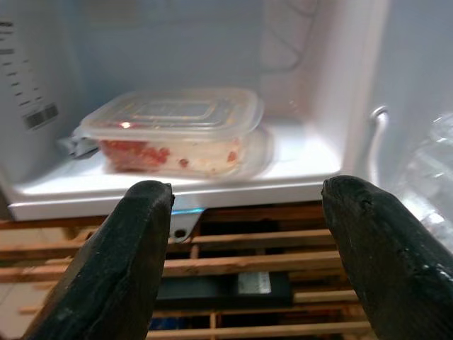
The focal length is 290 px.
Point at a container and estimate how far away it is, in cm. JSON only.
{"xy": [163, 117], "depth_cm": 32.8}
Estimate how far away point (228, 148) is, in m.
0.316
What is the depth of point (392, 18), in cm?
22.0
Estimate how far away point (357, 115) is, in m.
0.253
